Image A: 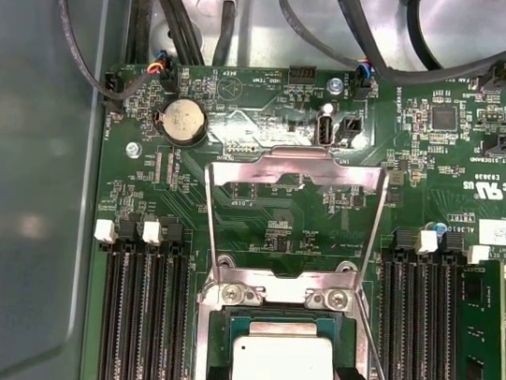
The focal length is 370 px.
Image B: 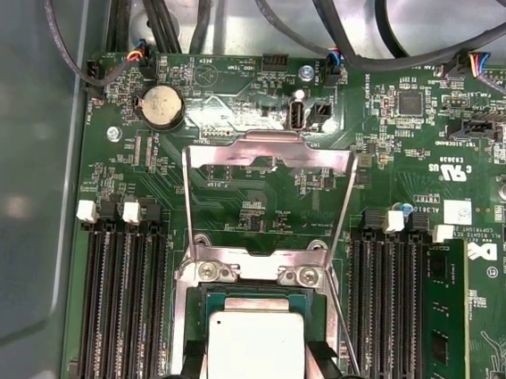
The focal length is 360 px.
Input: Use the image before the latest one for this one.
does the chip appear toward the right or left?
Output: right
